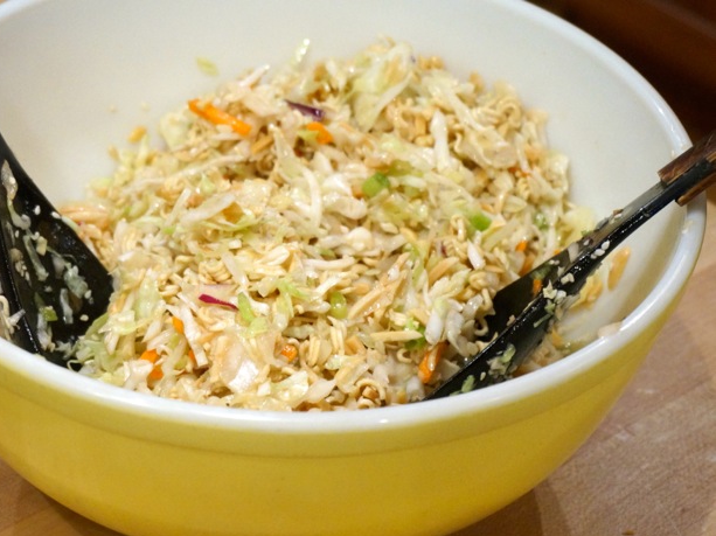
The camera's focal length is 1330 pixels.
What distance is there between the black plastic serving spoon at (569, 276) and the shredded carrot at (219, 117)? 15.0 cm
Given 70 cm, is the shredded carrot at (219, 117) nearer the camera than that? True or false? true
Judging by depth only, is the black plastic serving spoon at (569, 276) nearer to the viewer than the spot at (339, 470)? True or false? false
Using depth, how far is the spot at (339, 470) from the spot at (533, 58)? 20.4 cm
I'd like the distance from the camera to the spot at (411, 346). 42.2 cm
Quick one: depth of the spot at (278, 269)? 43.1 cm
